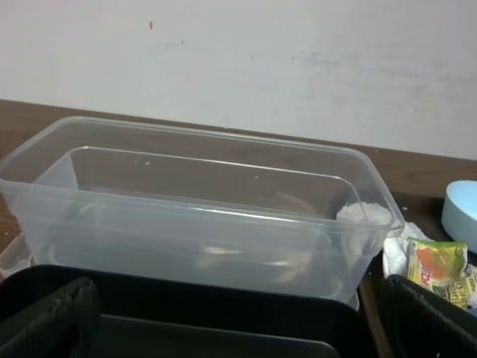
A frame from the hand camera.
> What distance is the black tray near (167, 318) from the robot's fingertips? Measure in metres. Leave out the unit.
0.199
